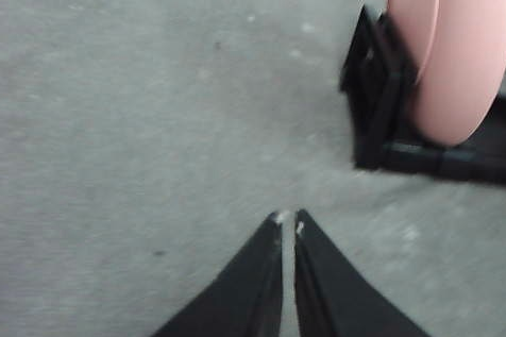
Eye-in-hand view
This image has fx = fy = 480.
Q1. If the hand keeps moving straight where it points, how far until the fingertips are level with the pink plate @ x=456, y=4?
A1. 16.4 centimeters

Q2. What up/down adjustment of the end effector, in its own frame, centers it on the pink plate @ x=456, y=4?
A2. up: 3.3 centimeters

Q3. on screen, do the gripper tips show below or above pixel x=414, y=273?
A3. above

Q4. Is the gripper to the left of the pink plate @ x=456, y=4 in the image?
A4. yes

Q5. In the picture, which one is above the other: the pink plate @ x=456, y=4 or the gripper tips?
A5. the pink plate @ x=456, y=4

